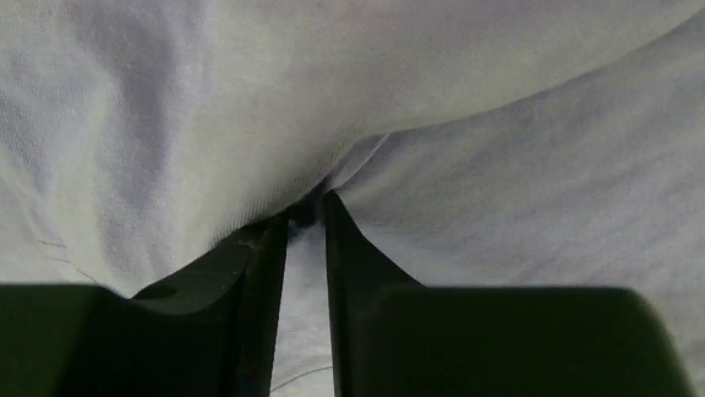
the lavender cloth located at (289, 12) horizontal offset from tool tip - 0.004 meters left
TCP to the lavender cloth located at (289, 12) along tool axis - 0.029 meters
